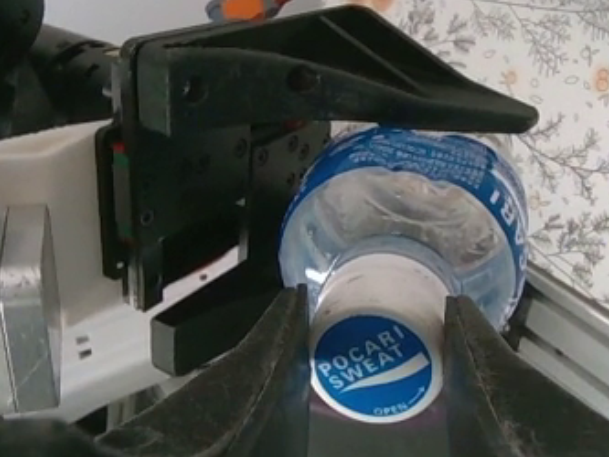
Question: How far do the arm's fingertips sit from the cap located at (373, 366), in cm?
Answer: 1.3 cm.

